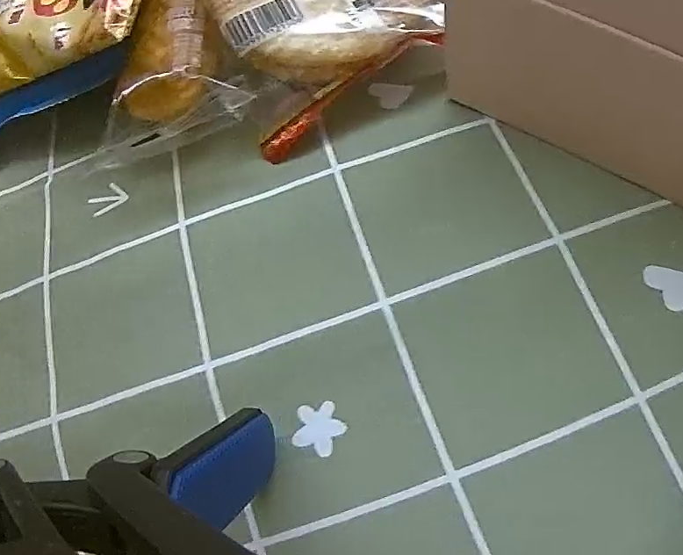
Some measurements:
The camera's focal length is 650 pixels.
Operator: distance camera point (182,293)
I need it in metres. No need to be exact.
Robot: It's 0.19 m away.
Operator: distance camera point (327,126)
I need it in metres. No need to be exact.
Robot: It's 0.21 m away.
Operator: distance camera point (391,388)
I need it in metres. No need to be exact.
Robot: It's 0.16 m away.
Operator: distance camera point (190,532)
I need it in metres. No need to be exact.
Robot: It's 0.07 m away.
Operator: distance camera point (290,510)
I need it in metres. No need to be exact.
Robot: It's 0.15 m away.
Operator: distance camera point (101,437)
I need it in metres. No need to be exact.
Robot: It's 0.17 m away.
